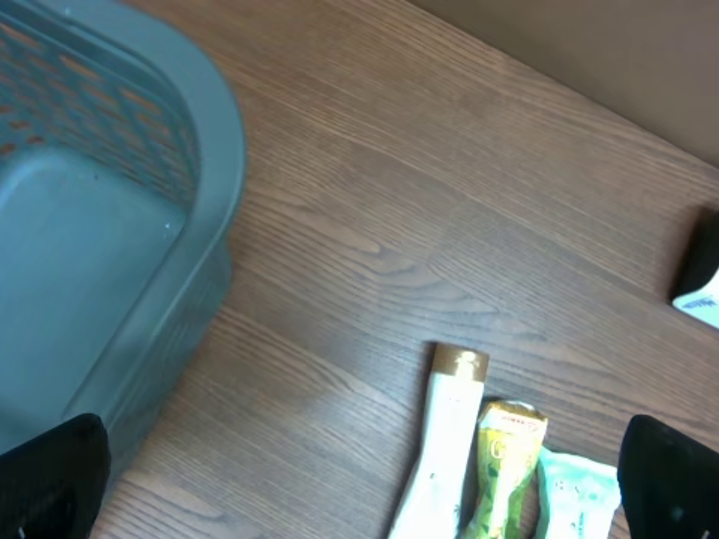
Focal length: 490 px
> I'm trying to figure out if the point at <508, 505> or the point at <528, 180> is closer to the camera. Which?
It looks like the point at <508, 505> is nearer.
> Let me check the distance from the point at <187, 360> to the point at <313, 517>.
My estimate is 180 mm.
> What's the z-distance of the point at <539, 442> from the camera?
Estimated at 425 mm.
> Could you work out the distance between the point at <539, 442> and the point at <489, 402>?
Somewhere around 57 mm.
> How far is the point at <489, 402> from where the picture was taken?
Roughly 462 mm from the viewpoint.
